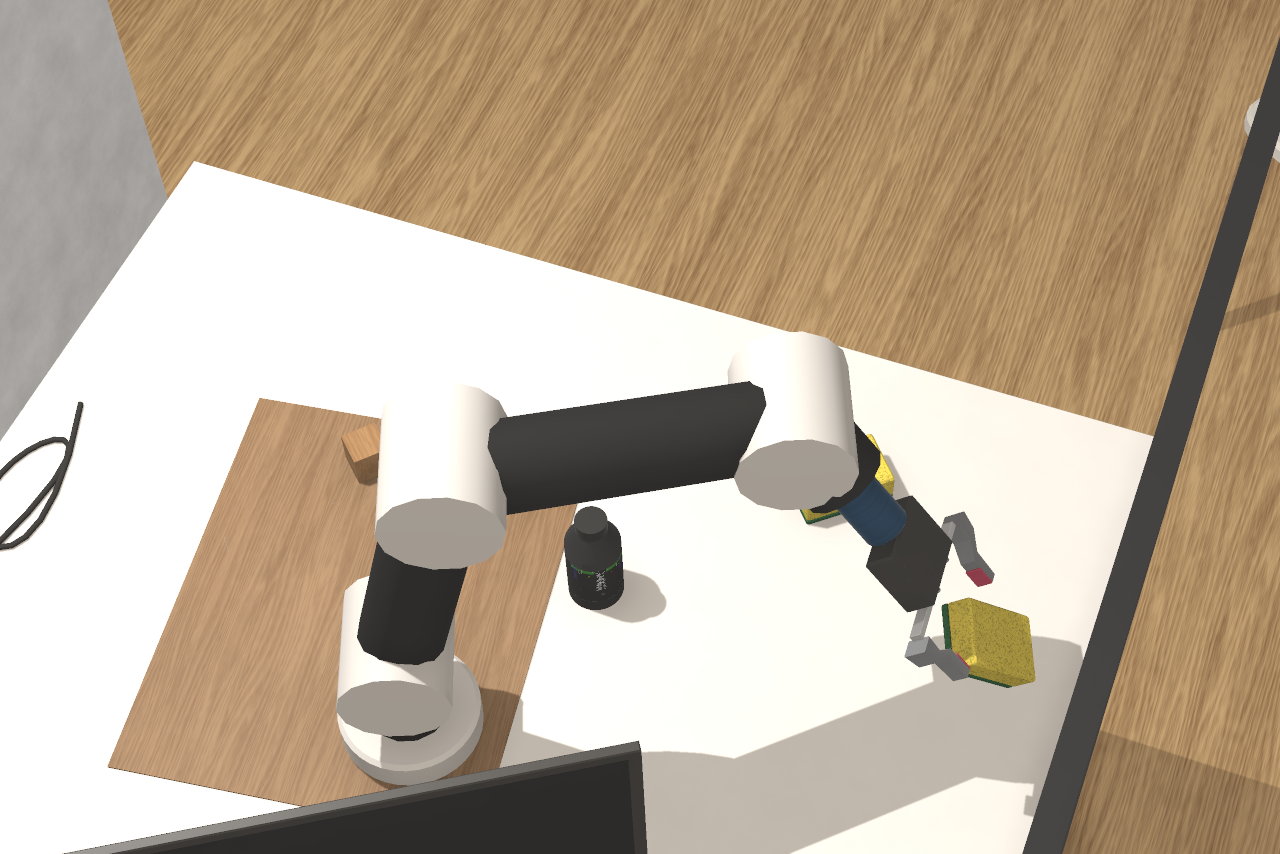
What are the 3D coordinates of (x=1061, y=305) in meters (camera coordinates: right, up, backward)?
(0.649, 0.187, -3.331)

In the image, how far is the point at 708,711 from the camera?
76.80 inches

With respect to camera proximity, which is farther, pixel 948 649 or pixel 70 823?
pixel 70 823

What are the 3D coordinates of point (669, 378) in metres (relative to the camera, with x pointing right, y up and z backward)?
(0.030, 0.049, -2.174)

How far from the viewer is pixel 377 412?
2.160 m

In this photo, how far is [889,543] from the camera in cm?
176.7

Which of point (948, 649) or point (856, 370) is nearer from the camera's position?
point (948, 649)

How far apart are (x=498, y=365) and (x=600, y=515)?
0.997 feet

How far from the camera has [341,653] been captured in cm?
182.8

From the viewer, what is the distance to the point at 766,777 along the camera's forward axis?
191.1 centimetres

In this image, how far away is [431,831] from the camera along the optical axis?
142.5cm

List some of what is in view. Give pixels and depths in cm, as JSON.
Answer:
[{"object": "sponge", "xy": [990, 641], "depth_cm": 182.2}]

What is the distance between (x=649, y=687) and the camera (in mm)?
1967

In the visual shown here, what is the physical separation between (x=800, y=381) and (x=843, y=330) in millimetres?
1639

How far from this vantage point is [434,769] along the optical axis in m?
1.896

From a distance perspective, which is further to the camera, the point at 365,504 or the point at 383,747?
the point at 365,504

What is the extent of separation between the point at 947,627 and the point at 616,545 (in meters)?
0.318

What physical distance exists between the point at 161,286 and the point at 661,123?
4.811 ft
